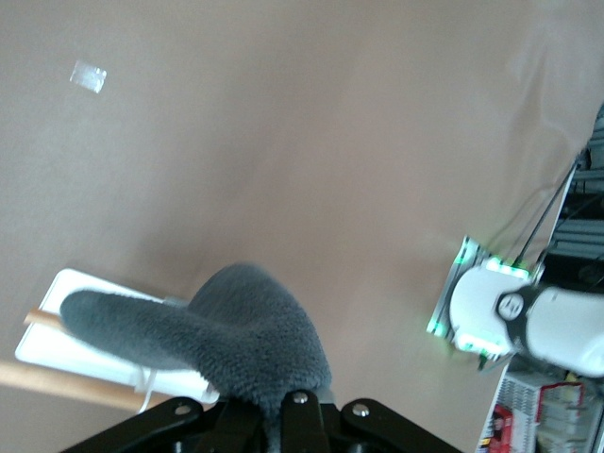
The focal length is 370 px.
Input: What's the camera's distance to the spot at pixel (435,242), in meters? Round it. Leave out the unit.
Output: 0.66
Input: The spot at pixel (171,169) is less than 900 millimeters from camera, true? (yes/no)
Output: yes
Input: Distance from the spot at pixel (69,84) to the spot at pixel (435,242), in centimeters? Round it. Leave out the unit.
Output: 59
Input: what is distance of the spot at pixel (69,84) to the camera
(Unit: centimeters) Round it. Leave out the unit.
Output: 40
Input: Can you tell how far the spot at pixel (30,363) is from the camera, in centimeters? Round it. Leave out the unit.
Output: 40
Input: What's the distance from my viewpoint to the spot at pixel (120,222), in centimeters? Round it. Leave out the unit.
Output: 43
